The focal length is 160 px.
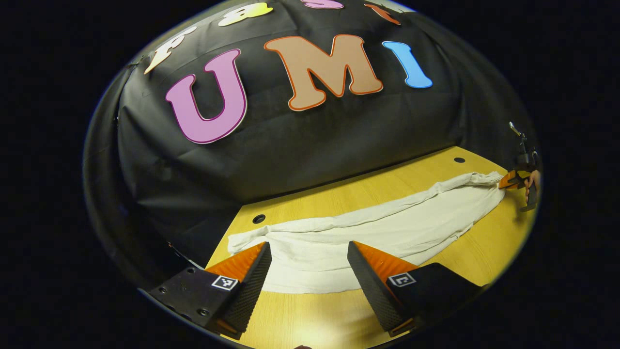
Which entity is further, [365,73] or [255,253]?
[365,73]

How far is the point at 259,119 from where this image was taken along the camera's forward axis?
38.2 centimetres

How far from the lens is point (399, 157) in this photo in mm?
540

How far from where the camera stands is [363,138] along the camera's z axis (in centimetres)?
47.3

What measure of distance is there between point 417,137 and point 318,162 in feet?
1.365

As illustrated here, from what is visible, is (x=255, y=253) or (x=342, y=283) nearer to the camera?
(x=255, y=253)

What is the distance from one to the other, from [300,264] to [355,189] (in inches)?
13.31

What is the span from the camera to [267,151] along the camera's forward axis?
0.447 m

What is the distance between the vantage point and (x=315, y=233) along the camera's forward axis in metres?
0.370

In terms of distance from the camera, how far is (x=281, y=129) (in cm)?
41.2

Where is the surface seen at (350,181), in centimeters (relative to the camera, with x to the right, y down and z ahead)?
(15.6, 1.8, 57.3)

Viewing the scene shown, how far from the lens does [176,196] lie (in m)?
0.442

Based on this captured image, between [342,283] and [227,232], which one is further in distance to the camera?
[227,232]

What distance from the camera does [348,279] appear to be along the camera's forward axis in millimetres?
221

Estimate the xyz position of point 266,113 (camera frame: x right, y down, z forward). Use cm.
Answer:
(-11.5, -19.6, 37.4)

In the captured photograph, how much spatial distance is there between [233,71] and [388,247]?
593mm

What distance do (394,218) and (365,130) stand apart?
1.035 ft

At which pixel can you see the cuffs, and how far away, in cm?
(252, 241), 40.5 cm
